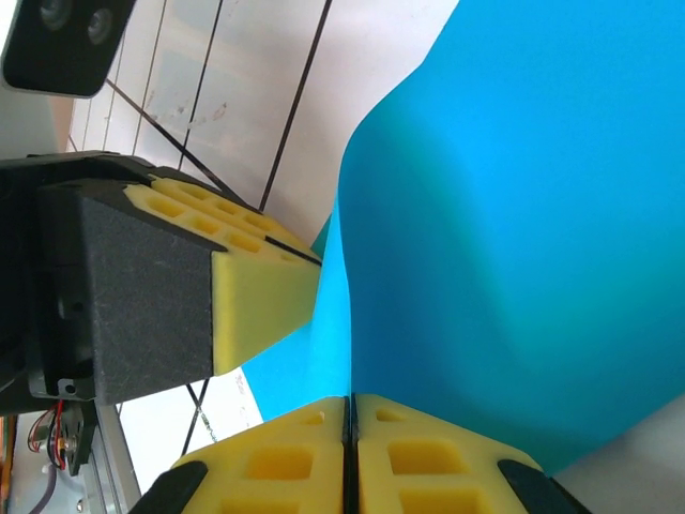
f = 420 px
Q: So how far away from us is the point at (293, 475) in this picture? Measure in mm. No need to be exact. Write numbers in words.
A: Seventy millimetres
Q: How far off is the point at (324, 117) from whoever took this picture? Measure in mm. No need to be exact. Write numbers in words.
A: One hundred forty-seven millimetres
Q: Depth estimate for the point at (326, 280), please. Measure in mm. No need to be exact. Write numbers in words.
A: One hundred twenty-seven millimetres
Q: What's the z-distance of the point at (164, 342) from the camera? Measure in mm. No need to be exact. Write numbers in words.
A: One hundred ten millimetres
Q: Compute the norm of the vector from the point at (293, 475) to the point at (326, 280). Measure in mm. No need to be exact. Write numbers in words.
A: Sixty-four millimetres
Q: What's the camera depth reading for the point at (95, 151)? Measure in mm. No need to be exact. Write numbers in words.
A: One hundred forty-eight millimetres
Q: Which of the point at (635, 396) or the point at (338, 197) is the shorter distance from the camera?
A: The point at (635, 396)
